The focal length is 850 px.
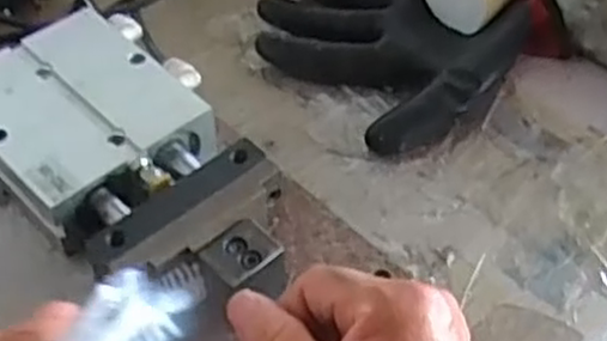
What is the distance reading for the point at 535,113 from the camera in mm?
490

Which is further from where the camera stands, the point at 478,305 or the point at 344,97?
the point at 344,97

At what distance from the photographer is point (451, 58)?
50.1 centimetres

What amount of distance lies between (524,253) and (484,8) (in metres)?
0.153

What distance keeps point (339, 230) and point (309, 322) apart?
0.315ft

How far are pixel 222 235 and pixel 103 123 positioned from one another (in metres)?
0.095

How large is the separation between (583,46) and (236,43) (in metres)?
0.217

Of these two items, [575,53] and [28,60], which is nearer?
[28,60]

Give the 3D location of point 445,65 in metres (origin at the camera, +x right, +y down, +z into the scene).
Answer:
(0.084, -0.062, 0.495)

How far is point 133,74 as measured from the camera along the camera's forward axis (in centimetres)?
45.5

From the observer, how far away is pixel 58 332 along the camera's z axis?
323 millimetres

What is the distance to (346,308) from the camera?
33.3 cm

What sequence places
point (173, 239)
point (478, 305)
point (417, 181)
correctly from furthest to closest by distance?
point (417, 181)
point (478, 305)
point (173, 239)

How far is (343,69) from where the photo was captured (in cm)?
51.7

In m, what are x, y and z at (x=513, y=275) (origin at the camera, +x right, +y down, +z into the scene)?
(0.108, 0.054, 0.433)

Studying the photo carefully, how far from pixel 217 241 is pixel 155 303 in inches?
2.70

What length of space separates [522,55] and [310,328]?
0.252 meters

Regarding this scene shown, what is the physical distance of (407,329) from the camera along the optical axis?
1.044 ft

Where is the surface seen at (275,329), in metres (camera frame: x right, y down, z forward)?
(-0.011, 0.063, 0.338)

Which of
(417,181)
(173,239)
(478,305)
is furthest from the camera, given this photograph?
(417,181)

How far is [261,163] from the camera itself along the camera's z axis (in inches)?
16.41

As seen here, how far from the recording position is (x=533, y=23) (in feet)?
1.667

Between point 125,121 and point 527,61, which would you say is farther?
point 527,61
